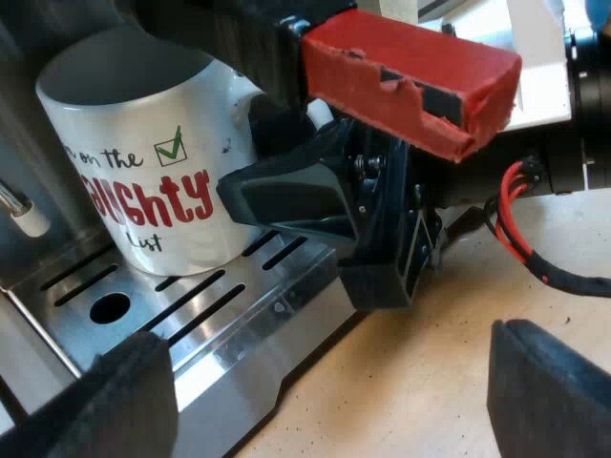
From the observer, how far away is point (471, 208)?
1.140ft

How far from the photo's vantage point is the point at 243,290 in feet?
0.880

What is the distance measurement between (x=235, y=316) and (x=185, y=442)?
5.5cm

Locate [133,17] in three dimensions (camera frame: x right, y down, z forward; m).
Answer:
(-0.057, -0.071, 0.183)

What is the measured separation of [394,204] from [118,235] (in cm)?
14.1

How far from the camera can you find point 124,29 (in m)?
0.262

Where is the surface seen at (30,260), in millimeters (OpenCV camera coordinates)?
(-143, 9, 294)

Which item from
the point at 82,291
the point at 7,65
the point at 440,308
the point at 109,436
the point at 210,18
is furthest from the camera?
the point at 440,308

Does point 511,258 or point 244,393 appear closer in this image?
point 244,393

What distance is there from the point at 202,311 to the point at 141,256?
41 mm

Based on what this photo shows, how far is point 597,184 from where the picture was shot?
0.202 metres

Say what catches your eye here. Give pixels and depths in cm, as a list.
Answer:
- white board (539, 48): 18.0 cm
- drip tray (239, 329): 25.3 cm
- pale wooden tabletop (401, 382): 28.6 cm

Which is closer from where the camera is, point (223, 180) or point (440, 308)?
point (223, 180)

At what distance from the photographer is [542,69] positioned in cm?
18.1

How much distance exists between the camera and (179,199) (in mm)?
247

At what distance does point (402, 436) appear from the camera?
0.266 m

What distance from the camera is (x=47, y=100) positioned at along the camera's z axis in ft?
0.744

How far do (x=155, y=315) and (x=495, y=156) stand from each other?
16.1 cm
